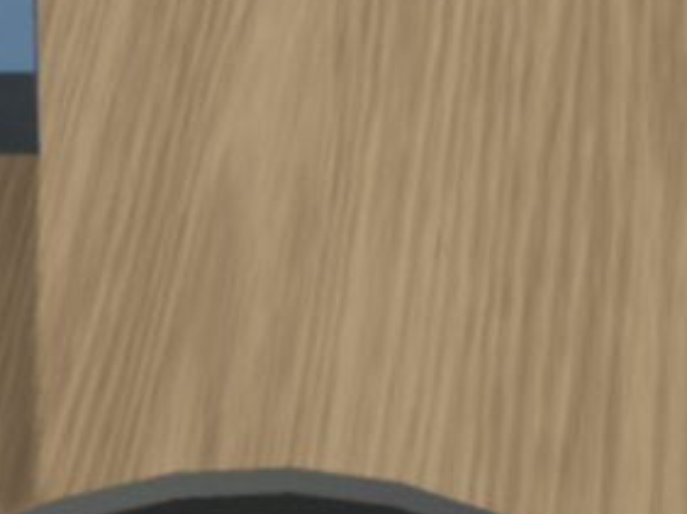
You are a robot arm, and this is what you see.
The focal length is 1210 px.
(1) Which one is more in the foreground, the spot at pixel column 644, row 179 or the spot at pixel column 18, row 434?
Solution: Of the spot at pixel column 644, row 179 and the spot at pixel column 18, row 434, the shallower in depth is the spot at pixel column 18, row 434.
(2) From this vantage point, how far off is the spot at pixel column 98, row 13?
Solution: The spot at pixel column 98, row 13 sits 200mm from the camera.
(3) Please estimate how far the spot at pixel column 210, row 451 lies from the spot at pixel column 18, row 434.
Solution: Taking depth into account, the spot at pixel column 210, row 451 and the spot at pixel column 18, row 434 are 28mm apart.
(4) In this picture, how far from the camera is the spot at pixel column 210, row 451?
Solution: Looking through the camera, the spot at pixel column 210, row 451 is about 185mm away.
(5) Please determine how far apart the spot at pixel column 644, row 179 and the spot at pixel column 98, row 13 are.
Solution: The 3D distance between the spot at pixel column 644, row 179 and the spot at pixel column 98, row 13 comes to 99mm.
